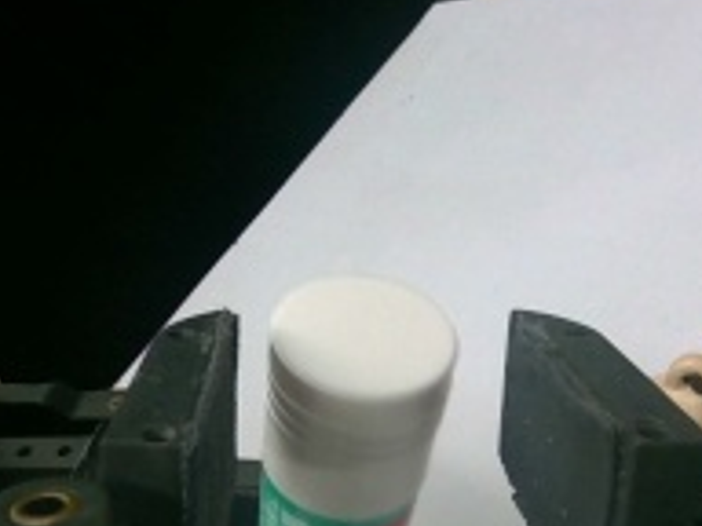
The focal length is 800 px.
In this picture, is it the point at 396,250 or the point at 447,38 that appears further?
the point at 447,38

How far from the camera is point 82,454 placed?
0.169m

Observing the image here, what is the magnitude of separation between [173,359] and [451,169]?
37.9cm

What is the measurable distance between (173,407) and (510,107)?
41.0cm

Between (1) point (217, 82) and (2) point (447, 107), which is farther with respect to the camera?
(1) point (217, 82)

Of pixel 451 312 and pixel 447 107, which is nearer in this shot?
pixel 451 312

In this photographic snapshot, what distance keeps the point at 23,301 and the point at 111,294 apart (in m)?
0.136

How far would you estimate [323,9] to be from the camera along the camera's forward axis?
4.796ft

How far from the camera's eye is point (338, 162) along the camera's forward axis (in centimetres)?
54.1

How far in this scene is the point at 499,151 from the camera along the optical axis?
17.17 inches

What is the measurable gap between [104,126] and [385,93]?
76.0 centimetres

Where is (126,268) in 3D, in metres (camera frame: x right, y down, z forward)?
(-0.356, 0.009, 1.239)

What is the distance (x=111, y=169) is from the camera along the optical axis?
1220mm

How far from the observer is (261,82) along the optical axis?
138.8cm

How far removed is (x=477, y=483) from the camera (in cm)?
29.1

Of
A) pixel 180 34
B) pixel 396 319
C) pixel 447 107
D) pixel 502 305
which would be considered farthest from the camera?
pixel 180 34

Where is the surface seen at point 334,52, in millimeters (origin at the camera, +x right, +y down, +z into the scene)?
(-33, -380, 1481)

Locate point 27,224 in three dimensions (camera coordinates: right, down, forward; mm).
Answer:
(-475, -56, 1143)

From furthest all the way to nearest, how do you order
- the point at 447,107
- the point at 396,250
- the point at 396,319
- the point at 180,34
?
1. the point at 180,34
2. the point at 447,107
3. the point at 396,250
4. the point at 396,319

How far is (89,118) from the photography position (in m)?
1.197

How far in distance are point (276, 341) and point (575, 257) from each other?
0.847 ft

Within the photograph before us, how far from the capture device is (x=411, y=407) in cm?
10.3

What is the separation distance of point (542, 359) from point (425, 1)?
5.310ft
